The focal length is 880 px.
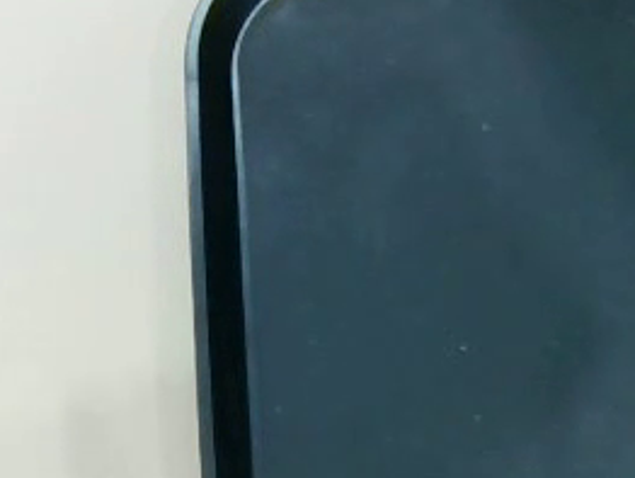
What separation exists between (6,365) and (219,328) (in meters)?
0.076

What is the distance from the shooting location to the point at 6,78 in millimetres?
313

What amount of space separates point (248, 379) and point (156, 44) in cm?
12.9

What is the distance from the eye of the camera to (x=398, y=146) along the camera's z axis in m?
0.293

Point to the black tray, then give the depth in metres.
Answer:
[624,246], 0.280 metres

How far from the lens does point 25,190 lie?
298 millimetres

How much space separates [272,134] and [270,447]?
105 millimetres

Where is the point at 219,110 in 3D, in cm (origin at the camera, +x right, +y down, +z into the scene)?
(-3.3, -4.4, 29.4)

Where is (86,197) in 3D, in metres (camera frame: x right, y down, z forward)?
(-0.079, -0.015, 0.296)

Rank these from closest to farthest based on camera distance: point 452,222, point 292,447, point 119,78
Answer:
point 292,447
point 452,222
point 119,78

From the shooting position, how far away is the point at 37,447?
269 mm

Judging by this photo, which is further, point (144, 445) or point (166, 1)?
point (166, 1)

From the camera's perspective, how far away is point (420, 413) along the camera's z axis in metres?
0.264

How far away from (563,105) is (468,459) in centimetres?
12.7

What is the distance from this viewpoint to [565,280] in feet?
0.907

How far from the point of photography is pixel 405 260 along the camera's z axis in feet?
0.919

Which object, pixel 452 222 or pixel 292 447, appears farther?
pixel 452 222

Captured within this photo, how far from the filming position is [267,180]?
0.954ft
